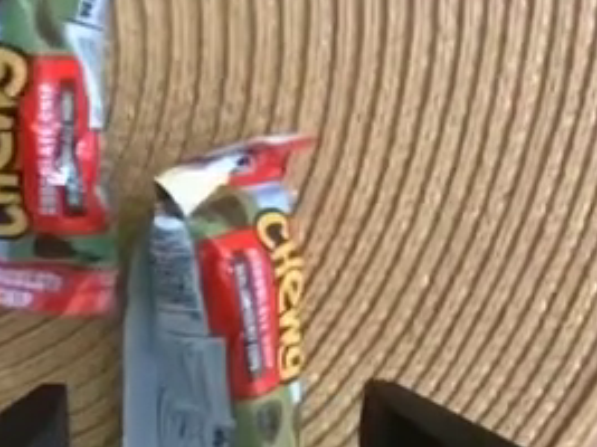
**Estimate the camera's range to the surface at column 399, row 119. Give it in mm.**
Relative to the camera, the surface at column 399, row 119 sits at a depth of 163 millimeters.

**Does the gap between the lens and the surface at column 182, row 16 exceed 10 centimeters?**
Yes.

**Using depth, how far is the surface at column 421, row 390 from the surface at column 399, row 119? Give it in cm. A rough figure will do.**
distance from the surface at column 421, row 390 to the surface at column 399, row 119 is roughly 6 centimeters

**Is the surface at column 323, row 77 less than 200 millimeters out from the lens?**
Yes.

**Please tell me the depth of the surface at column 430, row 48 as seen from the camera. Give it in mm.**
Looking through the camera, the surface at column 430, row 48 is about 163 millimeters away.

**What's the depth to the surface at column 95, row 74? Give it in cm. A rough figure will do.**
Looking through the camera, the surface at column 95, row 74 is about 13 centimeters away.

